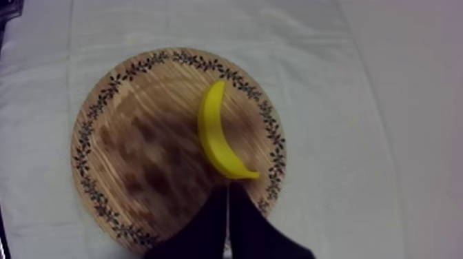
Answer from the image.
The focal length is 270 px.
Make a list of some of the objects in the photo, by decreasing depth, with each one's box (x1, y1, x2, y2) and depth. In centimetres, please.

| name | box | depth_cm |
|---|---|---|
| yellow banana | [198, 81, 259, 179] | 34.2 |
| round wooden plate | [71, 48, 285, 253] | 34.0 |

